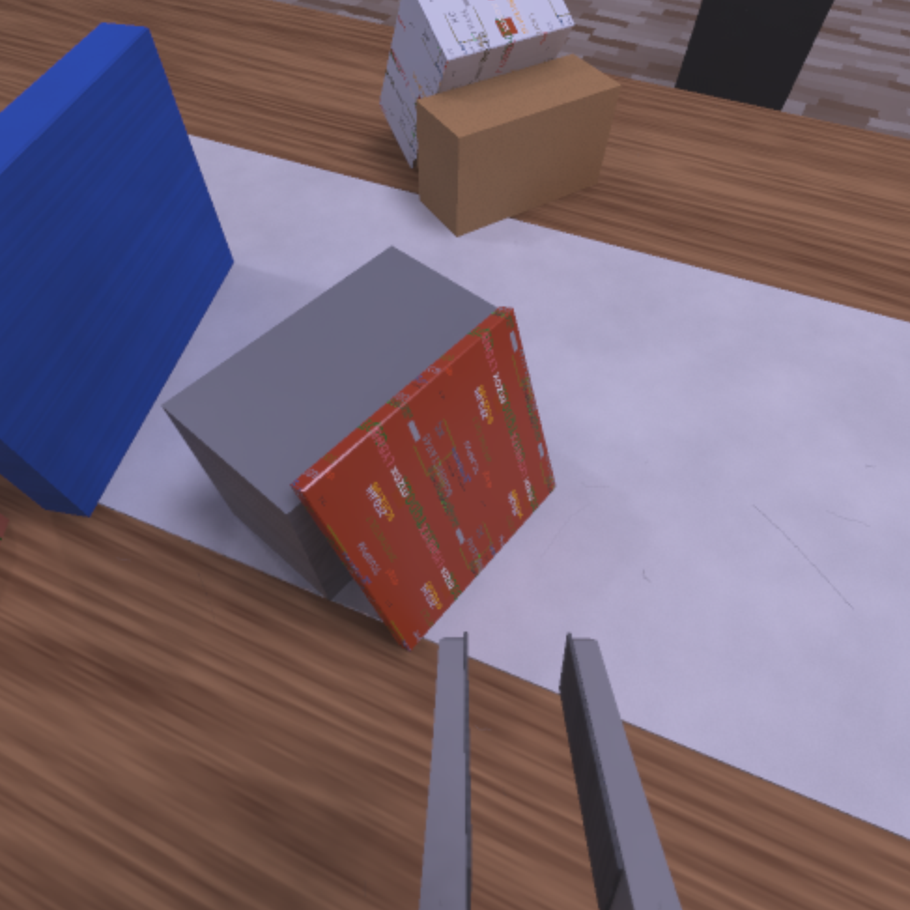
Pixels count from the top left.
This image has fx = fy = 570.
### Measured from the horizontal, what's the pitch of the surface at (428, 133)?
90 deg.

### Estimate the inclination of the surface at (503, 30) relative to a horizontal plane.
30 deg.

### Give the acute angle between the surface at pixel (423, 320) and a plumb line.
90 deg.

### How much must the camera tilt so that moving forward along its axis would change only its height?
34 deg.

